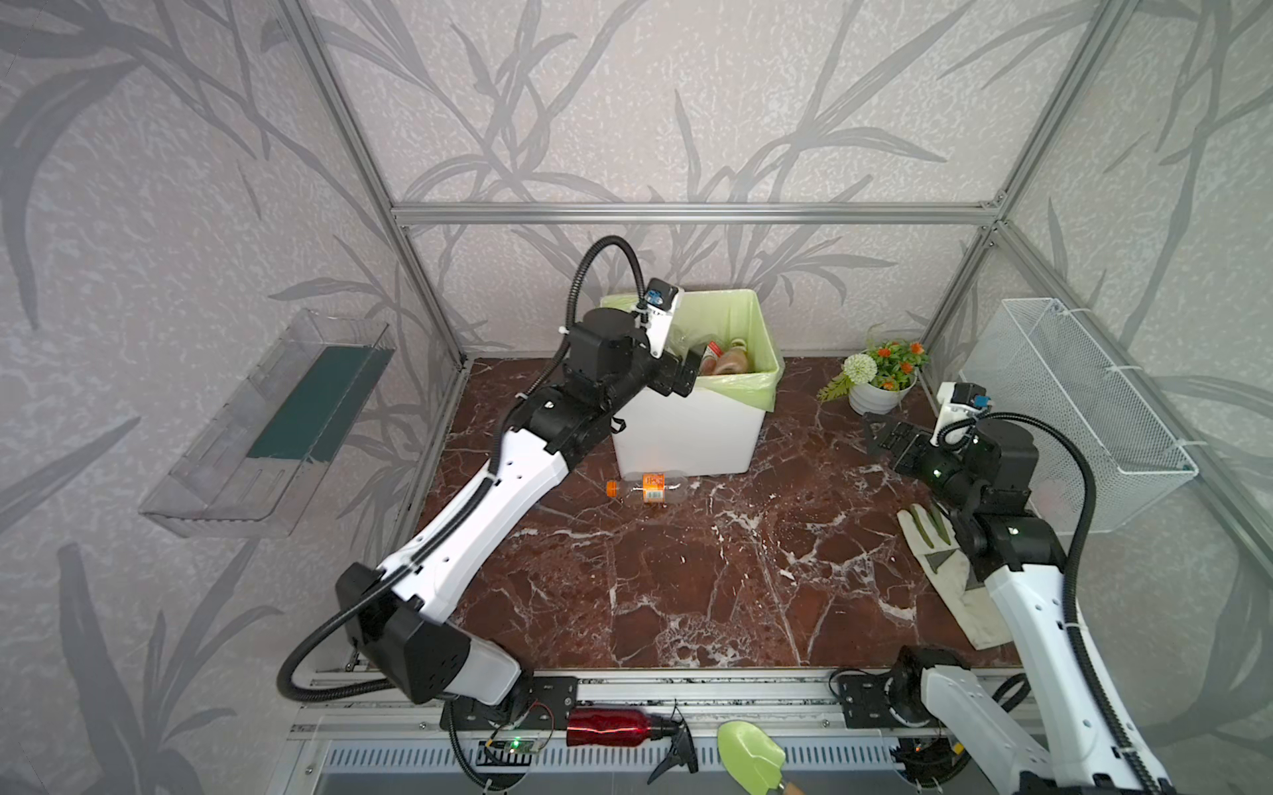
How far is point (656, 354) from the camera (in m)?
0.616
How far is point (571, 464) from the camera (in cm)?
50.8
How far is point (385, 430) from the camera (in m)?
0.986
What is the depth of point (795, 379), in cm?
120.1
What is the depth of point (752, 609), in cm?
84.5
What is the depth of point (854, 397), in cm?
109.0
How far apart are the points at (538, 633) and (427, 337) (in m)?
0.720
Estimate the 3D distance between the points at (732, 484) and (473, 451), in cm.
56.2
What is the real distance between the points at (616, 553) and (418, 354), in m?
0.645
